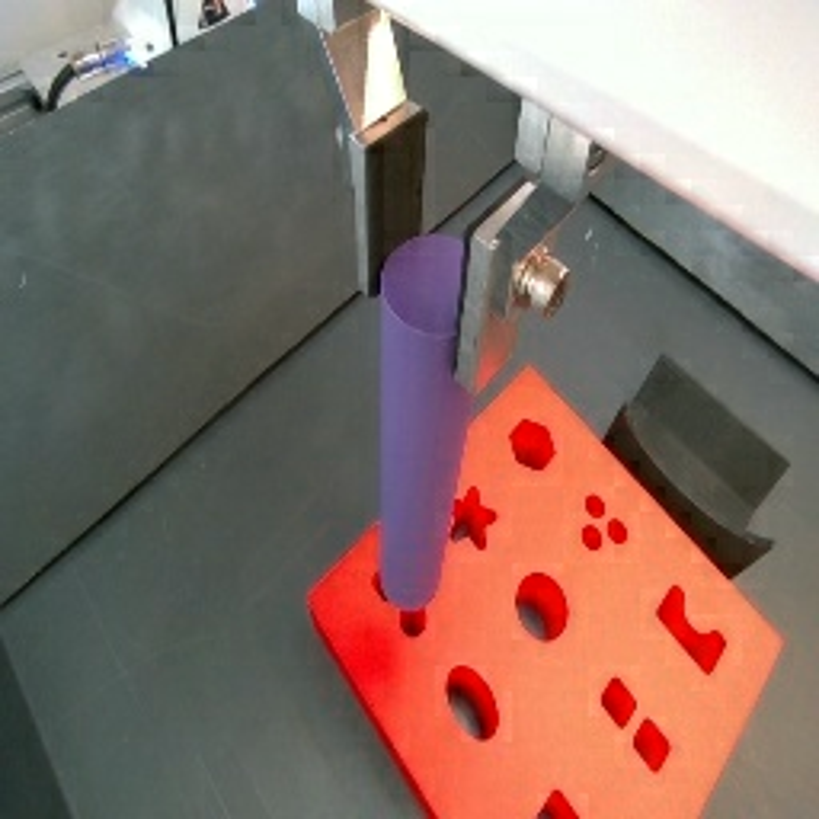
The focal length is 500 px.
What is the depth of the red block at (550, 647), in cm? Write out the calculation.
Physical size ≈ 23.3 cm
Opposite edges: (409, 777), (680, 528)
Size in pixels = √((680 - 409)² + (777 - 528)²) = 368 px
Distance = focal length × physical size / size in pixels = 500 × 23.3 / 368 = 31.7 cm
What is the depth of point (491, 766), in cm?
29.6
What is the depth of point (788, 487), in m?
0.43
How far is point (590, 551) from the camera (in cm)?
35.5
